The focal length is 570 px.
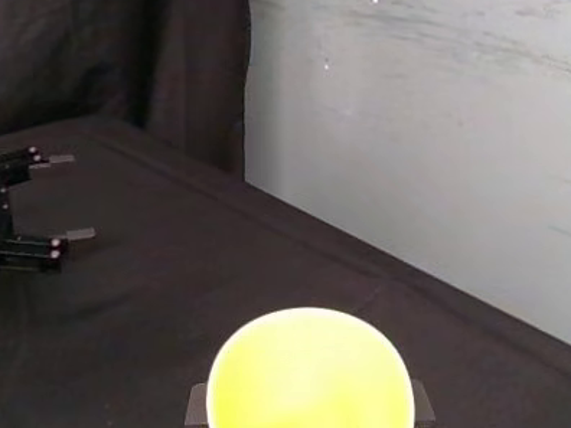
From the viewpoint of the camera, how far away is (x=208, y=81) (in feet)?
2.947

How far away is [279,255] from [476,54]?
0.370 meters

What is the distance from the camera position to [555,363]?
0.429m

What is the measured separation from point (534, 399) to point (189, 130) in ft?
2.319

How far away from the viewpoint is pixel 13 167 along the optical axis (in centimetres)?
41.0

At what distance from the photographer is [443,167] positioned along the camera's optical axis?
30.99 inches

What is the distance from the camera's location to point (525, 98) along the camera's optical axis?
673 mm

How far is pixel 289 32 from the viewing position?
0.925 meters

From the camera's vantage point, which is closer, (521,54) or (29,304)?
(29,304)

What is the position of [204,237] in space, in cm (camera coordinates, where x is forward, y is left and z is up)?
(57.6, 8.3, -2.4)

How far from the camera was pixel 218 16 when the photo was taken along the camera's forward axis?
84.2 centimetres

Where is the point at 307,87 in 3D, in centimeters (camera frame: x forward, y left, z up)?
(93.3, -3.6, 20.7)

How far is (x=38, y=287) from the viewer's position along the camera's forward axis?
0.494 meters

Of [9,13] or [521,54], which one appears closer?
[521,54]

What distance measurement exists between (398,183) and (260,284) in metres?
0.412

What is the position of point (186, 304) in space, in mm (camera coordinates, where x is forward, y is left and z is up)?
(480, 84, -77)

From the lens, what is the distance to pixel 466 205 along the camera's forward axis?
2.551 feet

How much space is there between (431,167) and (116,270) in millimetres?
472

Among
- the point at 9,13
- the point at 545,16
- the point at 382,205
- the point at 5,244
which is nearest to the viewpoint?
the point at 5,244

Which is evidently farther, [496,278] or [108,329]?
[496,278]

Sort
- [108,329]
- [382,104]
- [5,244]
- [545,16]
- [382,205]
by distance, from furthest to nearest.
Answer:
[382,205]
[382,104]
[545,16]
[108,329]
[5,244]

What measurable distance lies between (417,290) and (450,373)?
9.9cm

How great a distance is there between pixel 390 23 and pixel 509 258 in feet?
1.162
